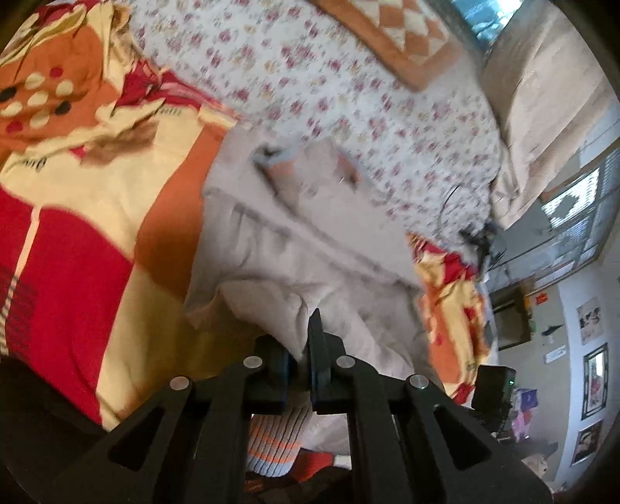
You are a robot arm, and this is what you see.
(1) What depth does the camera see the pale beige garment @ column 310, row 240 at?
Options: 29.1 cm | 58.0 cm
Solution: 29.1 cm
(2) How far into the scene is the floral sheet @ column 348, row 89, counting from the camera?
Options: 90.3 cm | 43.3 cm | 393.2 cm | 188.5 cm
Solution: 43.3 cm
(3) Of the two, pixel column 460, row 398 and pixel column 112, row 333, which one is farther back?
Options: pixel column 112, row 333 | pixel column 460, row 398
Solution: pixel column 460, row 398
(4) Pixel column 306, row 263 or pixel column 159, row 254, which one's closer?
Options: pixel column 306, row 263 | pixel column 159, row 254
Solution: pixel column 159, row 254
(5) More than 7 cm between the camera and pixel column 101, row 267?
Options: Yes | No
Solution: Yes
(6) Give me the depth of pixel column 171, row 160.
Options: 24.1 cm | 7.4 cm | 13.3 cm
Solution: 24.1 cm
